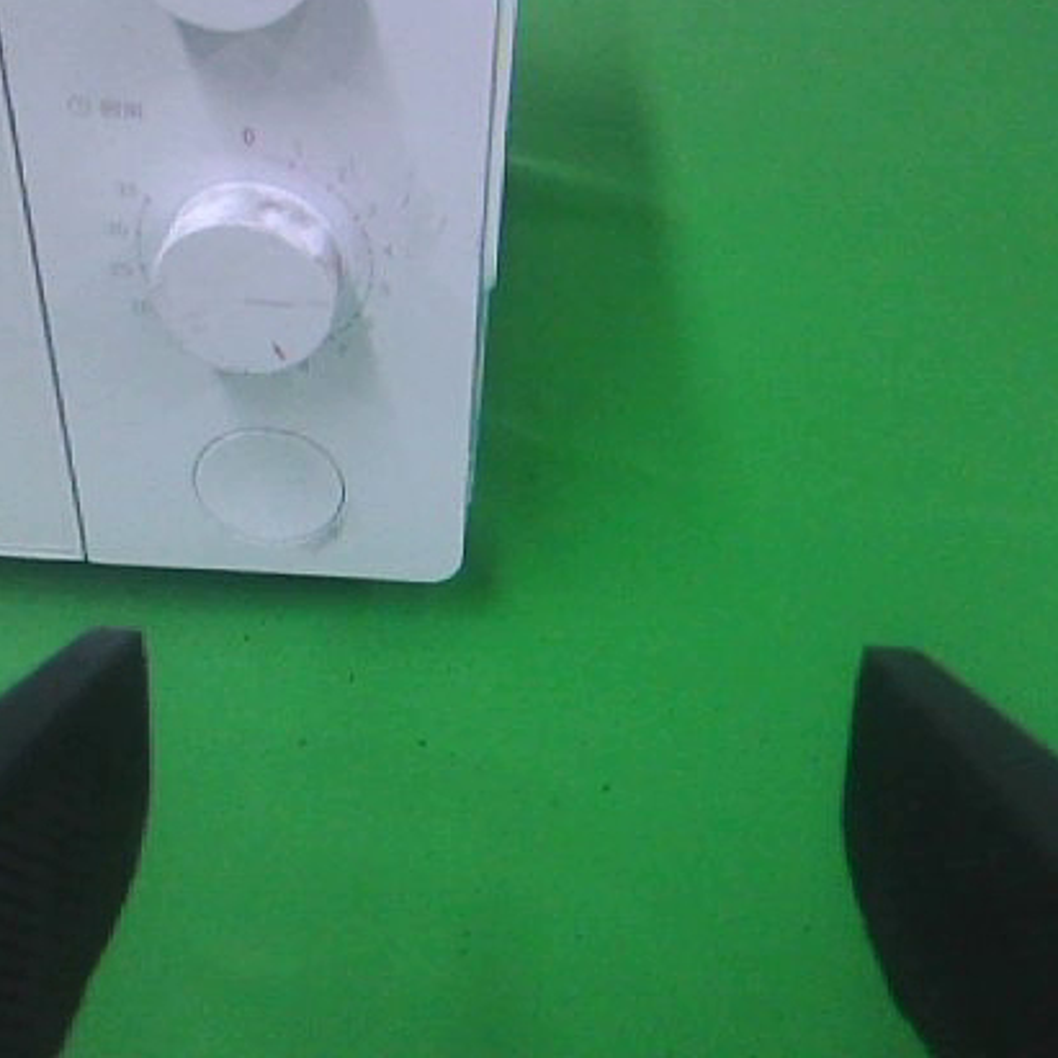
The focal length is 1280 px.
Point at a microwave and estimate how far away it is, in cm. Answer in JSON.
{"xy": [96, 129], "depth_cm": 25.4}
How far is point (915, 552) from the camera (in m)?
0.371
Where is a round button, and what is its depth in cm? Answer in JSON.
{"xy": [269, 485], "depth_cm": 30.5}
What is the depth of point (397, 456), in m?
0.301
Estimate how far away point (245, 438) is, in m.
0.297
